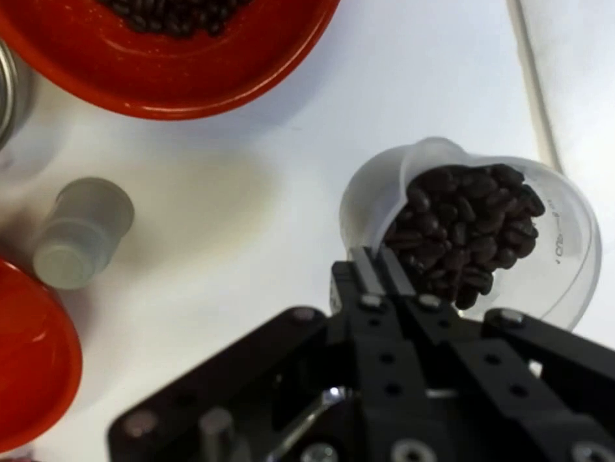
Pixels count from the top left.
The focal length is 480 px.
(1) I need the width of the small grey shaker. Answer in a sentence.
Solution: Measured across, the small grey shaker comes to 3.9 cm.
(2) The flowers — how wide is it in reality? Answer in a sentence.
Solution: I don't see the flowers anywhere in the frame.
